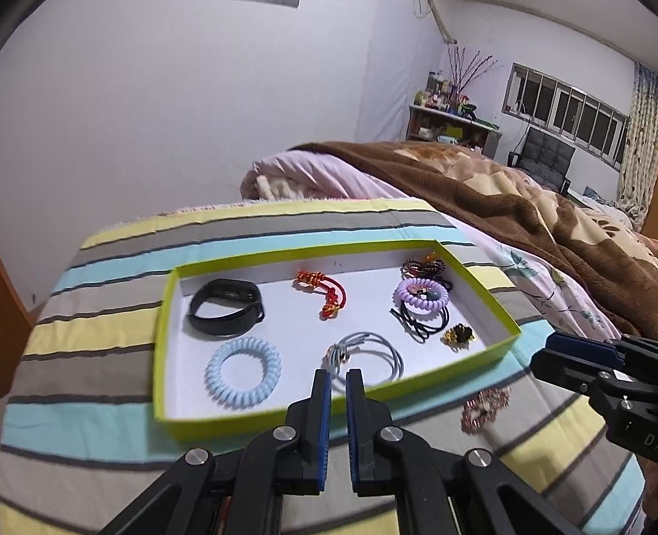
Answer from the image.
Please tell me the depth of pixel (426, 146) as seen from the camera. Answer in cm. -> 103.6 cm
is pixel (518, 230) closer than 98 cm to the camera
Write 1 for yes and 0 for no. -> 1
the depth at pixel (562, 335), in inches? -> 5.4 in
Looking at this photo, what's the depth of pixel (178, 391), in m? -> 0.166 m
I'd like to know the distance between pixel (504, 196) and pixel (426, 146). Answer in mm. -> 510 mm
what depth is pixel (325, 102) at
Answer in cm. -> 149.8 cm
